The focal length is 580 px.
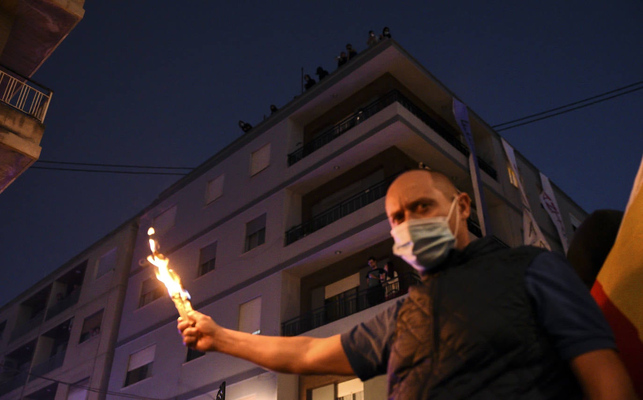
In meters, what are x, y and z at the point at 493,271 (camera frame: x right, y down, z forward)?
(0.56, 0.23, 1.88)

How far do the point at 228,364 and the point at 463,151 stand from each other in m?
11.0

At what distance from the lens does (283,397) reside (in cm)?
1659

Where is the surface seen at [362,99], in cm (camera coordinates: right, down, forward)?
(151, -366, 2119)

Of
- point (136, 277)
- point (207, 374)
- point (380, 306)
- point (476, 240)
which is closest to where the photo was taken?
point (476, 240)

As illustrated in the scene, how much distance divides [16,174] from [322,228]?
9.13 metres

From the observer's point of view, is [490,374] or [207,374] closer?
[490,374]

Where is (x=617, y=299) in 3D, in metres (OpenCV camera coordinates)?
(1.04, 0.35, 2.04)

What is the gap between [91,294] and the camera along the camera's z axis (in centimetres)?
2714

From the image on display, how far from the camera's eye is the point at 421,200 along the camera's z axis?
7.55 ft

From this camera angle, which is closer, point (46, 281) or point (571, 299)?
point (571, 299)

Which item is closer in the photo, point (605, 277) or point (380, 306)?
point (605, 277)

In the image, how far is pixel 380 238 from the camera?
17578mm

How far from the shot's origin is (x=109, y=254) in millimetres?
27828

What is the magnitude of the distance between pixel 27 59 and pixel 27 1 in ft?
5.90

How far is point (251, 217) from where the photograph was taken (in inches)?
838

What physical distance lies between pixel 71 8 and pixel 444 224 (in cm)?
1250

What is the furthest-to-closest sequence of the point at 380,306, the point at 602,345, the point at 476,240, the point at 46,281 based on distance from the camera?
the point at 46,281 → the point at 380,306 → the point at 476,240 → the point at 602,345

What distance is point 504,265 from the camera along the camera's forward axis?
6.19 ft

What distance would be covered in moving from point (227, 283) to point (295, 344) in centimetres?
1852

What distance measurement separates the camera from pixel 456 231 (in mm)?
2287

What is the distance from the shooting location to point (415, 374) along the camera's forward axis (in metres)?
1.84

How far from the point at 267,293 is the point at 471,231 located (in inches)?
267
